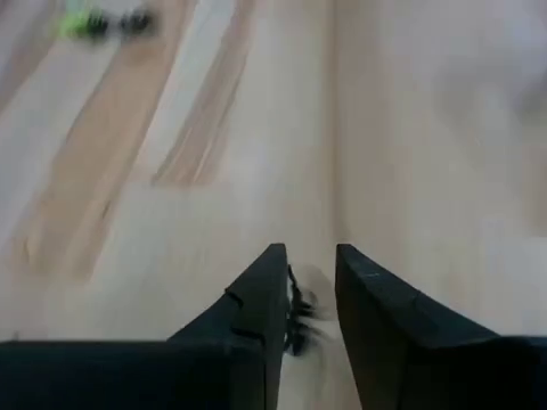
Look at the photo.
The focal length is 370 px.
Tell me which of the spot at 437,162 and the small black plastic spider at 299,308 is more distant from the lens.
The spot at 437,162.
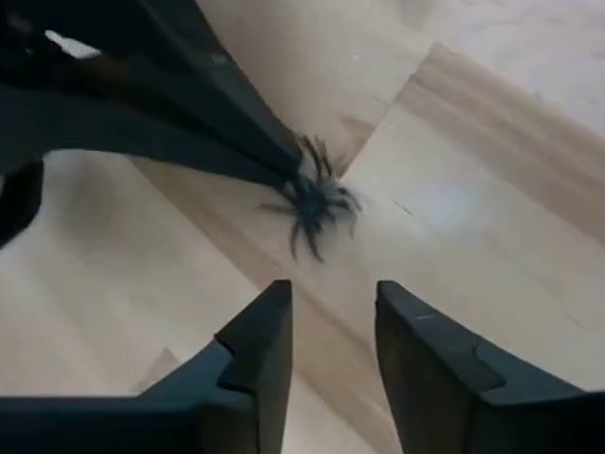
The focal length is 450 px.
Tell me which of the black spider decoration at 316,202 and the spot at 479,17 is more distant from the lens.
The black spider decoration at 316,202.
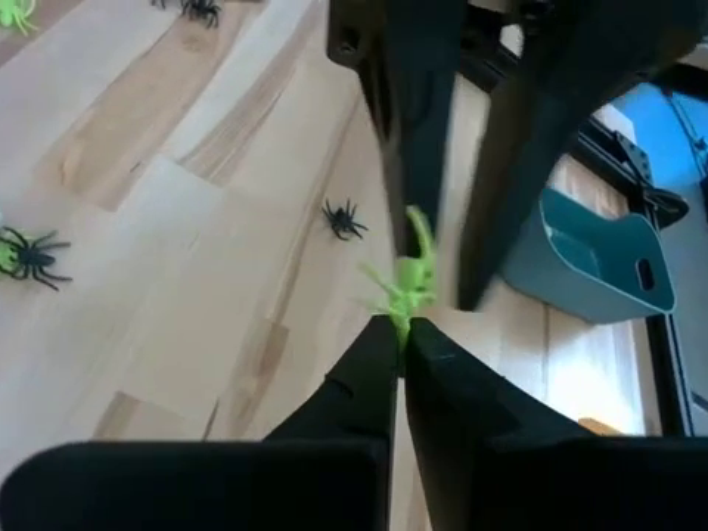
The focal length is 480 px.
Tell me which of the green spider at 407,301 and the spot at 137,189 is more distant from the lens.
The spot at 137,189.
